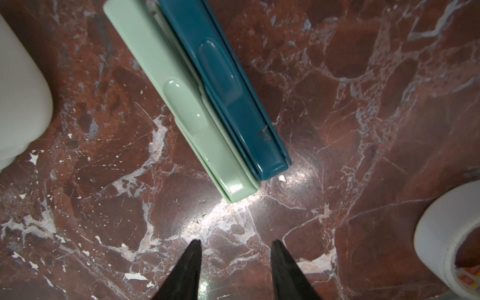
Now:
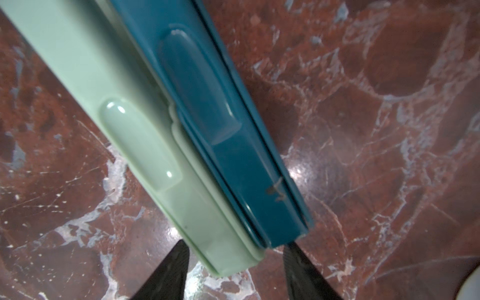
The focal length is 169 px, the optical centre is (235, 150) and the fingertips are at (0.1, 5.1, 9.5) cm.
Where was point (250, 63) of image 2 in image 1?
[249, 59]
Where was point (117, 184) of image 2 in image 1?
[158, 147]
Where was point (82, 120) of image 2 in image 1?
[138, 102]
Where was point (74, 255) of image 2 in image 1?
[123, 204]
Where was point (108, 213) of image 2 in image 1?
[150, 170]
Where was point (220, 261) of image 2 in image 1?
[232, 187]
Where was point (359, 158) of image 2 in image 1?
[327, 123]
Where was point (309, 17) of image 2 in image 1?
[285, 28]
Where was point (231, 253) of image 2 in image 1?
[238, 182]
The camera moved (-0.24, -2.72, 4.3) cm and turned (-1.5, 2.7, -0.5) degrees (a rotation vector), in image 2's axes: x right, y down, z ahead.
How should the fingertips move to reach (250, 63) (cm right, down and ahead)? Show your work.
Same point in image 1: (249, 59)
Lens distortion: small
Corrected for the turn = (249, 59) rotated by (1.5, -2.7, 0.5) degrees = (242, 54)
Disparity in y = 54 - 63 = -9 px, too small to triangulate
Estimated depth ≈ 8.3 cm
Right of the camera ≈ 0.8 cm
Down from the camera ≈ -4.0 cm
From the fingertips = (right, down, depth) - fingertips = (0.8, -4.0, 8.3) - (0.1, 5.1, 9.5) = (0.7, -9.1, -1.2) cm
Between the fingers? no
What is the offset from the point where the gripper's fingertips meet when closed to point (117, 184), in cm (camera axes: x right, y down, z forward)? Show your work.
Same point in image 1: (158, 147)
Lens distortion: small
Corrected for the turn = (158, 147) rotated by (1.5, -2.7, 0.5) degrees = (148, 142)
Disparity in y = 142 - 184 = -42 px
Pixels from centre = 142 - 150 = -8 px
Depth = (focal length × move down - pixels from centre × move ahead) / disparity = (169 × (-2.72) - (-8) × 4.3) / (-42) = (-459.68 - (-34.4)) / (-42) = -425.28 / (-42) = 10.1 cm
Right of the camera = (x - centre x) × depth / focal length = (117 - 235) × 10.1 / 169 = -7.1 cm
Down from the camera = (y - centre y) × depth / focal length = (184 - 150) × 10.1 / 169 = 2.0 cm
From the fingertips = (right, down, depth) - fingertips = (-7.1, 2.0, 10.1) - (0.1, 5.1, 9.5) = (-7.2, -3.1, 0.6) cm
Between the fingers? no
